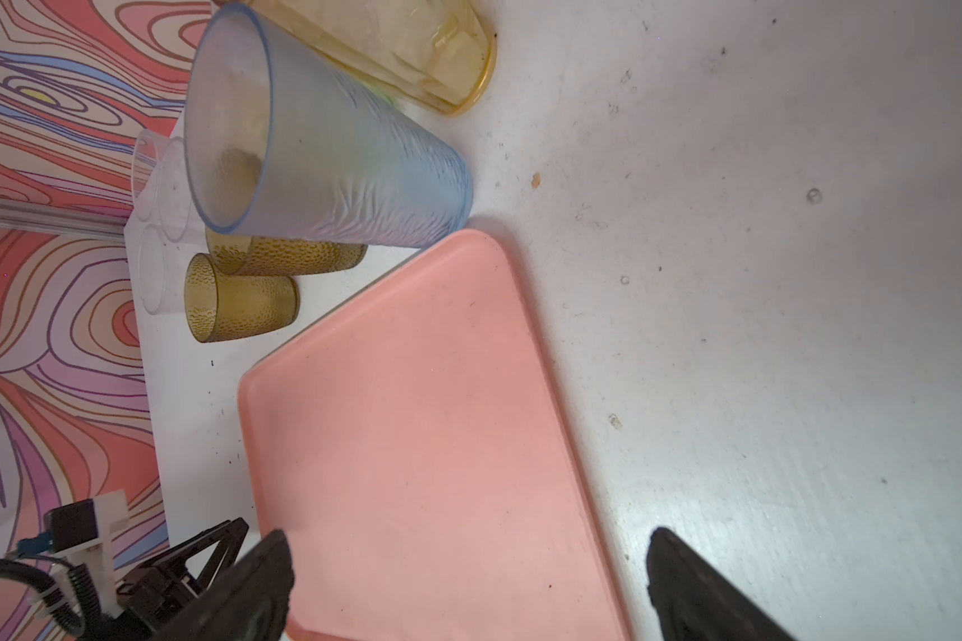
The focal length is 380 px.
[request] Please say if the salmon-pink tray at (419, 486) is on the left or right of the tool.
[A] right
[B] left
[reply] B
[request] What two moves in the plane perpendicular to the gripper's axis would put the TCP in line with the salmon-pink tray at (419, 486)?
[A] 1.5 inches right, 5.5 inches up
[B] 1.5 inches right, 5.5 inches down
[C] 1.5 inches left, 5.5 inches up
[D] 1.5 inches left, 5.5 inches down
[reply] D
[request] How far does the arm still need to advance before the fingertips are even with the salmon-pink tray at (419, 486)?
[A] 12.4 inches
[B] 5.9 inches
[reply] B
